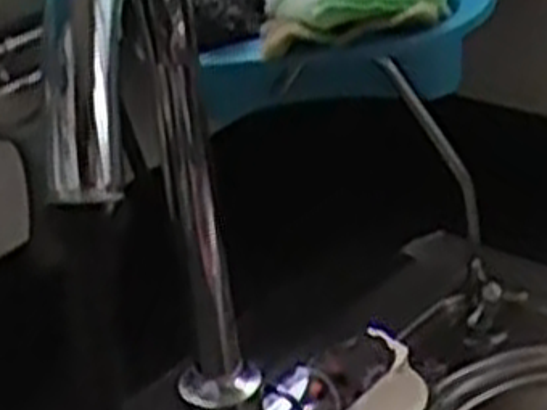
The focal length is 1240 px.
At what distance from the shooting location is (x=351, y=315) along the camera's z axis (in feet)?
3.087

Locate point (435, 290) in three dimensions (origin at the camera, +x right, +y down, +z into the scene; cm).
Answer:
(12.3, 6.5, 94.1)

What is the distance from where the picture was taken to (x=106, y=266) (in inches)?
14.92

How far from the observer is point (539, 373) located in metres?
0.815

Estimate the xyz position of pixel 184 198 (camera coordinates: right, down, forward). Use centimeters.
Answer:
(-4.0, -0.3, 56.9)

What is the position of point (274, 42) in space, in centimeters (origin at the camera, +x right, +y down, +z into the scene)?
(0.1, -9.5, 74.2)

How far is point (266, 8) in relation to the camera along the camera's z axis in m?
0.796

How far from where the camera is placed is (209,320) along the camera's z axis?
598 millimetres

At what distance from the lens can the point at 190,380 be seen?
614 mm

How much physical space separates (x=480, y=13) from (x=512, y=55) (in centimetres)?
22.8

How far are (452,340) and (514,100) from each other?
23.2 centimetres

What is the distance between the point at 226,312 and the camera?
0.595 metres

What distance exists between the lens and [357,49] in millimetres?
755

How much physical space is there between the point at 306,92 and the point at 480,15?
12.0 cm

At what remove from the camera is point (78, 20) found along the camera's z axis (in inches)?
15.06
